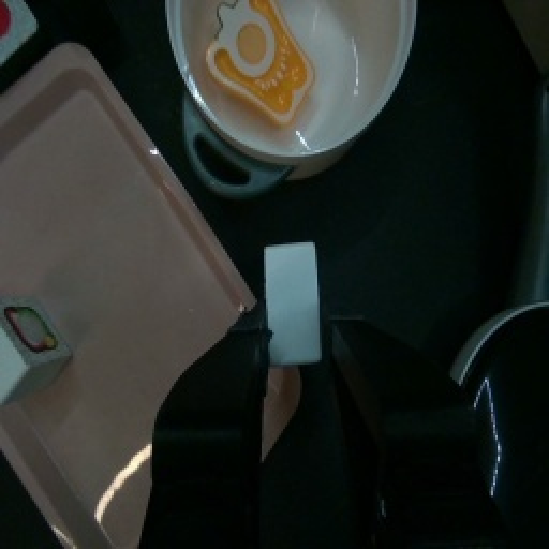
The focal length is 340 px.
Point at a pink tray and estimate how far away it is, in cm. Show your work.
Location: (108, 279)
Edges: (37, 297), (251, 297)
Span in pixels = 251 - 37 = 214 px
Physical span ≈ 13.5 cm
Distance = focal length × physical span / span in pixels = 340 × 13.5 / 214 = 21.4 cm
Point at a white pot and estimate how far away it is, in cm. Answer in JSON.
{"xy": [359, 95], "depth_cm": 19.5}
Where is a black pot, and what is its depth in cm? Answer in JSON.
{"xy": [517, 365], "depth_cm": 18.5}
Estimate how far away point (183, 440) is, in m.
0.07
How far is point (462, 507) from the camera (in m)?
0.07
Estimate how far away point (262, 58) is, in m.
0.19
